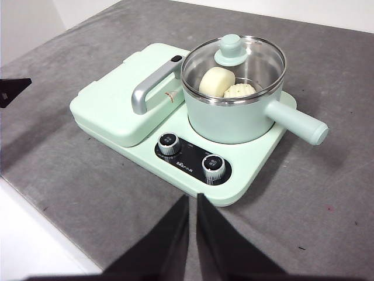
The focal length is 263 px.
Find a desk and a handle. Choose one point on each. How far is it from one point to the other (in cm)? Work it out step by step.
Desk: at (327, 176), depth ≈ 42.0 cm
Handle: at (295, 122), depth ≈ 34.6 cm
Difference in the image plane ≈ 11.3 cm
Depth difference = 42.0 − 34.6 = 7.4 cm
Total distance = √(difference in the image plane² + depth difference²) = √(11.3² + 7.4²) = 13.5 cm
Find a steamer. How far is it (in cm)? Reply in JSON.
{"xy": [234, 111], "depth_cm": 36.4}
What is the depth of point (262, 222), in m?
0.383
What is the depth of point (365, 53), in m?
0.617
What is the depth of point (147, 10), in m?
0.935
